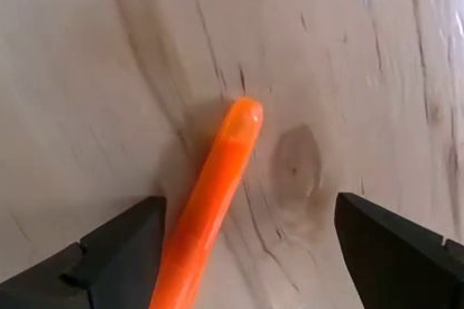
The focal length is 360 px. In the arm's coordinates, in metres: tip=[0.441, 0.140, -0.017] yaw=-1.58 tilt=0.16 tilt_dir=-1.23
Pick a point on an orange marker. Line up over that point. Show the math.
Orange marker: at (203, 213)
Going straight down, the gripper lands at: (253, 209)
Error right in the image ≈ -0.017 m
Error up in the image ≈ 0.010 m
Image right, in the arm's axes = (cos(yaw), sin(yaw)) = (cos(-1.58), sin(-1.58)) = (-0.009, -1.000)
Image up, in the arm's axes = (-sin(yaw), cos(yaw)) = (1.000, -0.009)
Move = error right * image right + error up * image up = -0.017 * (-0.009, -1.000) + 0.010 * (1.000, -0.009) = (0.010, 0.017) m
Goal = tip + move = (0.441, 0.140) + (0.010, 0.017) = (0.451, 0.157) m
Distance to move = sqrt(0.010^2 + 0.017^2) = 0.01972 m
Already lined up (within 0.02 m)? 0.01972 < 0.02, so yes
